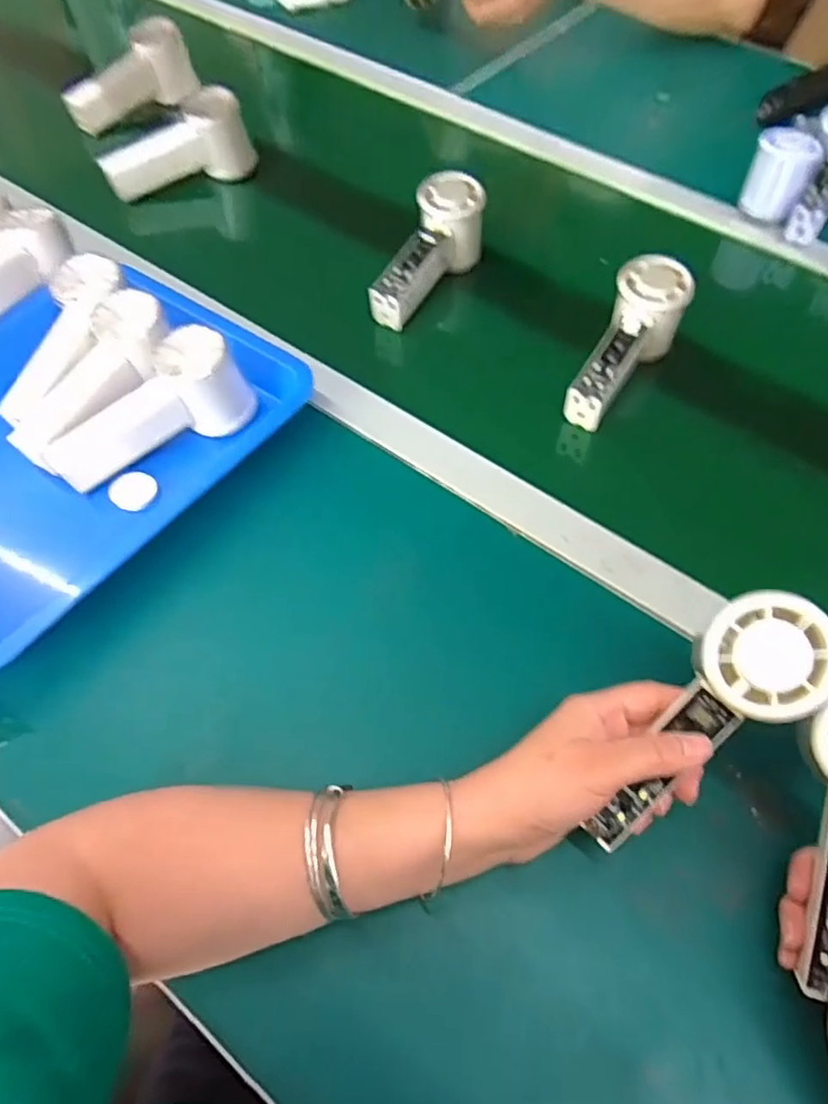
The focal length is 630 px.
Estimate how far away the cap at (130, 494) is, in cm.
46.1
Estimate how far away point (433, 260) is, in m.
0.55
